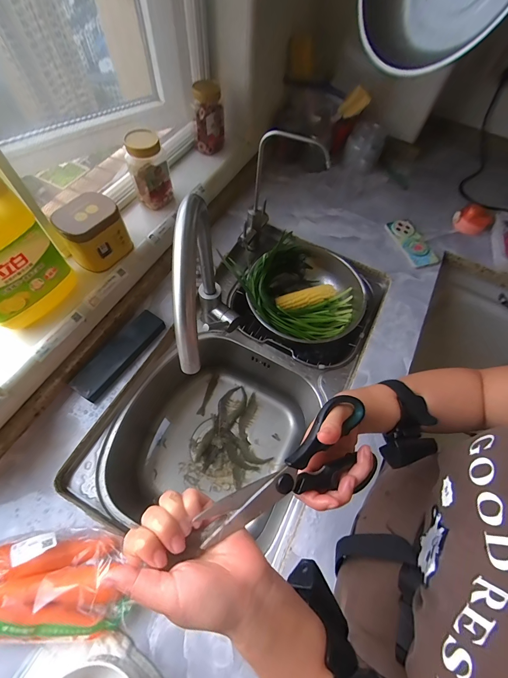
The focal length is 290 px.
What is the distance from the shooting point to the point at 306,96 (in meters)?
0.82

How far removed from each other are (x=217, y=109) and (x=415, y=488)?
35.78 inches

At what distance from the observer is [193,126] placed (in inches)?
29.07

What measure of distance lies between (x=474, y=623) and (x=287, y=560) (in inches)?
12.47

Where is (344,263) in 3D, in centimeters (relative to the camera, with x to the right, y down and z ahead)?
(22.9, -18.9, 74.5)

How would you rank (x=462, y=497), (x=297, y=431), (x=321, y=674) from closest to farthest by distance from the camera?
(x=321, y=674), (x=462, y=497), (x=297, y=431)

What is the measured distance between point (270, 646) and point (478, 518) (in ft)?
0.65

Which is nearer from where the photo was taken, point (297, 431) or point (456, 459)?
point (456, 459)

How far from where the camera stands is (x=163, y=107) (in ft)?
2.48

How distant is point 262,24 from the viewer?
72.3 centimetres

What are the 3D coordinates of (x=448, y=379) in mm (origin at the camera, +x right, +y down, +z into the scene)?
(257, 53, 390)

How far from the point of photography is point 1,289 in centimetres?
42.9

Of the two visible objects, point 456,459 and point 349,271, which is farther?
point 349,271

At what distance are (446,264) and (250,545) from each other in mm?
871

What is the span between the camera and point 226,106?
0.76 meters

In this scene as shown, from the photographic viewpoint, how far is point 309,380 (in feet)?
2.12

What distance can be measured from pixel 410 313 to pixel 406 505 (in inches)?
17.39

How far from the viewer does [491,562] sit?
234mm

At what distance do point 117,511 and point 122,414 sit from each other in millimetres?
168

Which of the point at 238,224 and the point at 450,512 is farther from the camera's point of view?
the point at 238,224

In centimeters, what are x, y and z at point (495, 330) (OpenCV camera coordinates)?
(79.4, -2.7, 96.9)

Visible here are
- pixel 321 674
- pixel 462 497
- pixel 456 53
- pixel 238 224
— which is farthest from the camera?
pixel 238 224

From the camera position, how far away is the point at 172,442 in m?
0.72
